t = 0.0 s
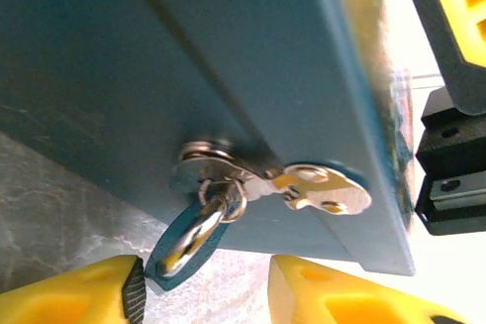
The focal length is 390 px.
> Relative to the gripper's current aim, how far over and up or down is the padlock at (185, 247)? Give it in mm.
left by 4, up by 16
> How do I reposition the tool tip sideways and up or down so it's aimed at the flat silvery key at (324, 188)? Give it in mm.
right by 21, up by 32
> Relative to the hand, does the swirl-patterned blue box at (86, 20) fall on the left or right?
left
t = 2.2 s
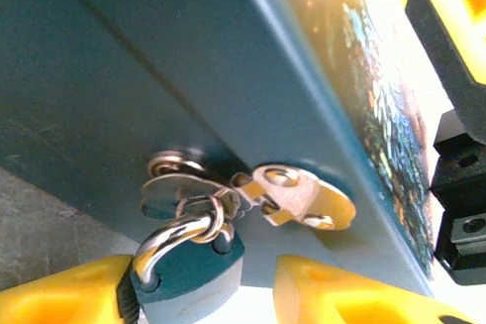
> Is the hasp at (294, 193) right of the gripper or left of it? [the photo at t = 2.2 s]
right
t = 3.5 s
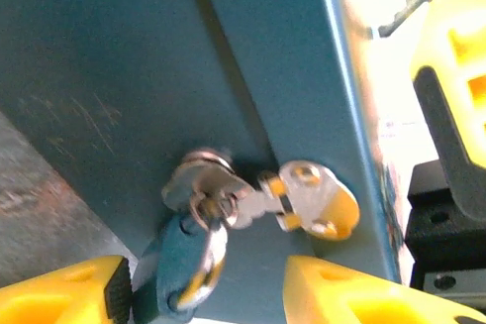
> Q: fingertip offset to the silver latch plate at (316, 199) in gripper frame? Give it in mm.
right by 21, up by 28, back by 8
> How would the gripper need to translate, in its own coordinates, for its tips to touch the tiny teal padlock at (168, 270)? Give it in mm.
left by 8, up by 9, back by 8
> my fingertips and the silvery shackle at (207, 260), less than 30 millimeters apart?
yes
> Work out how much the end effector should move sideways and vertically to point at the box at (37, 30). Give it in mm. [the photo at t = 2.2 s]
left by 22, up by 62
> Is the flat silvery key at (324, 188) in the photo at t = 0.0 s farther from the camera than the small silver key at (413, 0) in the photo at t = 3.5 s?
no
